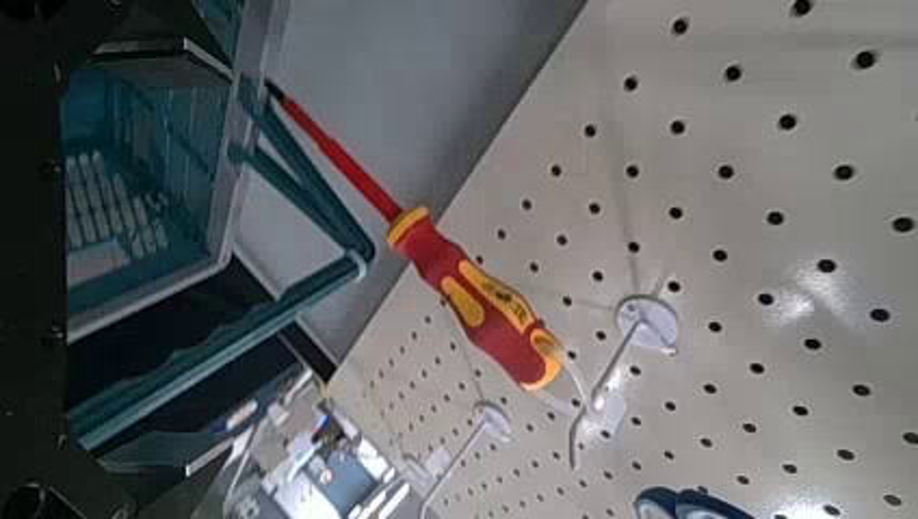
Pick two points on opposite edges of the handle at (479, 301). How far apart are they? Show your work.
Physical span ≈ 9.8 cm
Opposite edges: (397, 219), (554, 376)
Span in the image = √((554 − 397)² + (376 − 219)²) = 222 px
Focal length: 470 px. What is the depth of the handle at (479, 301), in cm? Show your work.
Depth = focal length × physical span ÷ span in the image = 470 × 9.8 ÷ 222 = 20.7 cm
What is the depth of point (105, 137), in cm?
40.4
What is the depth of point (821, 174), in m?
0.185
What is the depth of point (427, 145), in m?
0.327
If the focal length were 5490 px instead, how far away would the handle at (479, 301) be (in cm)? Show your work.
Depth = focal length × physical span ÷ span in the image = 5490 × 9.8 ÷ 222 = 242.4 cm
